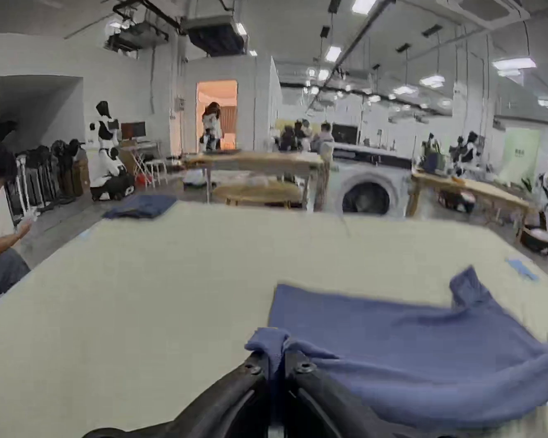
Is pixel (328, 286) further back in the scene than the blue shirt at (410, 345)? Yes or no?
yes
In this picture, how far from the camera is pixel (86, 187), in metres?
~3.633 metres
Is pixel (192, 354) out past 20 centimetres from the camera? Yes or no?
yes
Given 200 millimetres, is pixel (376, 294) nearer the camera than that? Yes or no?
no
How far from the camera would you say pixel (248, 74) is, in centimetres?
~554.4 centimetres
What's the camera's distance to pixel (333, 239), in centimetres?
~78.1 centimetres
